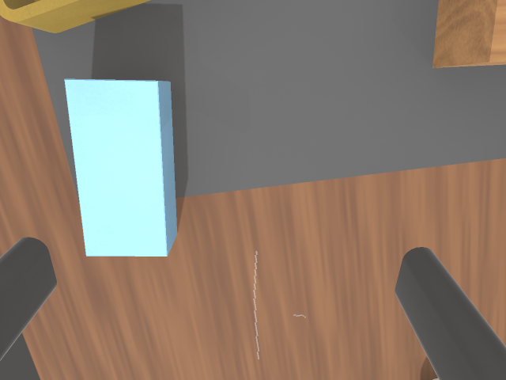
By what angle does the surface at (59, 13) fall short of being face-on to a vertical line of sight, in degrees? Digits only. 90
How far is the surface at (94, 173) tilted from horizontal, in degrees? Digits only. 0
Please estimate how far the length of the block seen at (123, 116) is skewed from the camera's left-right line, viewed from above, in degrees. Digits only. 89
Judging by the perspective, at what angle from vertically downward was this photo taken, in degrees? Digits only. 16
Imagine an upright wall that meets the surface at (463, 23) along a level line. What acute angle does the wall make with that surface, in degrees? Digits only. 0
